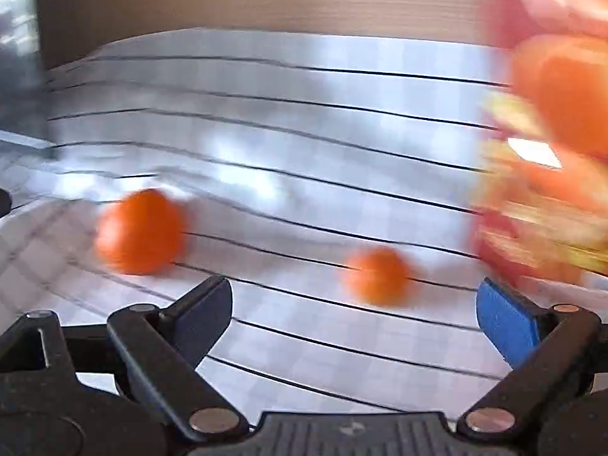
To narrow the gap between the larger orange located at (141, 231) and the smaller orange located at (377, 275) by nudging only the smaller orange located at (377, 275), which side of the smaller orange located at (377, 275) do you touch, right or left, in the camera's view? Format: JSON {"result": "right"}
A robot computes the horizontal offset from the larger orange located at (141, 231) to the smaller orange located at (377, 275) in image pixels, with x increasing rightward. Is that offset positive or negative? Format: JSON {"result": "positive"}
